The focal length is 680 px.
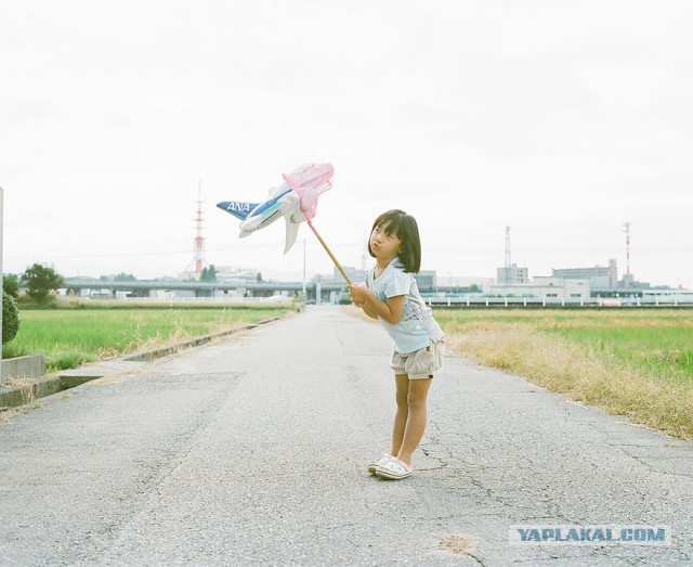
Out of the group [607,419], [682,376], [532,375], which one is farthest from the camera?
[532,375]

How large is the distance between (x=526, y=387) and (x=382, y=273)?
516cm

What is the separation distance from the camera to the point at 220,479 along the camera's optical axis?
3863 mm

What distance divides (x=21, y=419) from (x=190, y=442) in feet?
6.95

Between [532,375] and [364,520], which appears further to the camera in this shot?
[532,375]

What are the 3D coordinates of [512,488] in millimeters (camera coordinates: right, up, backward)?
(905, -1115, -3695)

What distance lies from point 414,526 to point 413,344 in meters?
1.12

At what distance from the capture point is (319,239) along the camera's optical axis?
12.7 ft

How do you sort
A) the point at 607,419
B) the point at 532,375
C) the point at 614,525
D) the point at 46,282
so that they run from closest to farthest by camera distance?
the point at 614,525 < the point at 607,419 < the point at 532,375 < the point at 46,282

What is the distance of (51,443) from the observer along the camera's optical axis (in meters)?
4.93

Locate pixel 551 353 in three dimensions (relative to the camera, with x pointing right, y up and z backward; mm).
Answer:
(3069, -1053, -10148)

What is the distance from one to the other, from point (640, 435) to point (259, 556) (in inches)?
146

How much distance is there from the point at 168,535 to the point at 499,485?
1.82 meters

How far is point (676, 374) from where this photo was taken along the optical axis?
7883 millimetres

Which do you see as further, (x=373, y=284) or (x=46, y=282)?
(x=46, y=282)

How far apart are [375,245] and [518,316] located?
3334 centimetres

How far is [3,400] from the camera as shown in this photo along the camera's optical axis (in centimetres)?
681

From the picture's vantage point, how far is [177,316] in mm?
30438

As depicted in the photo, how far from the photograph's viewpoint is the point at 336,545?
280 centimetres

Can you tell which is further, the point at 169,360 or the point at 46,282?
the point at 46,282

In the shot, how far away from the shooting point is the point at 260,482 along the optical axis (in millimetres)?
3797

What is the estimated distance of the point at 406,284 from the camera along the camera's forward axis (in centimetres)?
378

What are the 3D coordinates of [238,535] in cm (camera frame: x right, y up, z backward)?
(-47, -108, -293)
